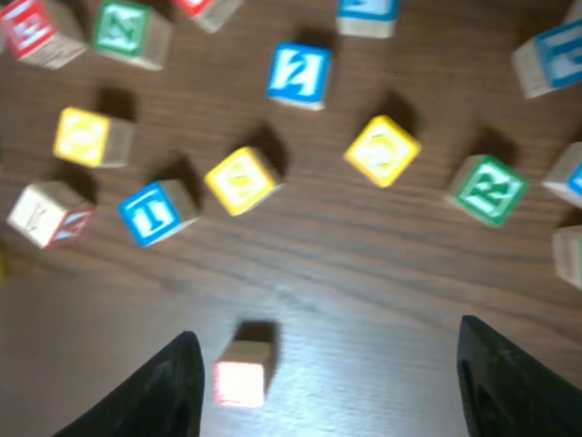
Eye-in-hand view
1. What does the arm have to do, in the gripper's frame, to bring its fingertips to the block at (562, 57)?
12.7 centimetres to the right, 5.4 centimetres up and 15.5 centimetres forward, gripper frame.
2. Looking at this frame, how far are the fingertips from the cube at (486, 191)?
It's 16.5 centimetres.
